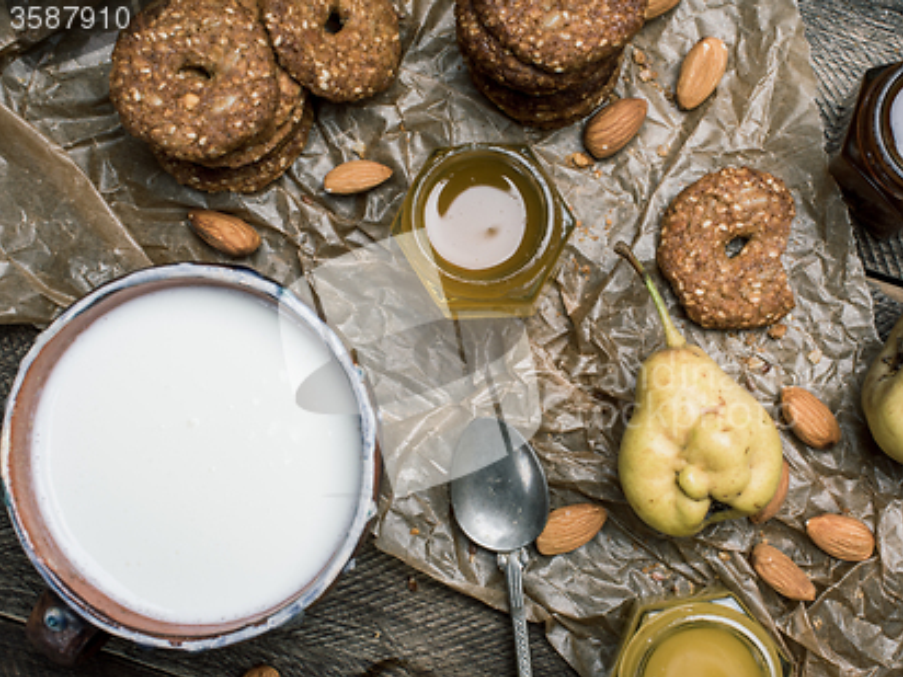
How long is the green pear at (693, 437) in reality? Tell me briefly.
Approximately 8.9 cm.
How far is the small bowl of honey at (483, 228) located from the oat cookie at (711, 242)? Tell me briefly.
Just about 7.6 cm.
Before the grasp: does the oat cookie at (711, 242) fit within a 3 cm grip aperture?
No.
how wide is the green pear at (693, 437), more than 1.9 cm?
Yes.
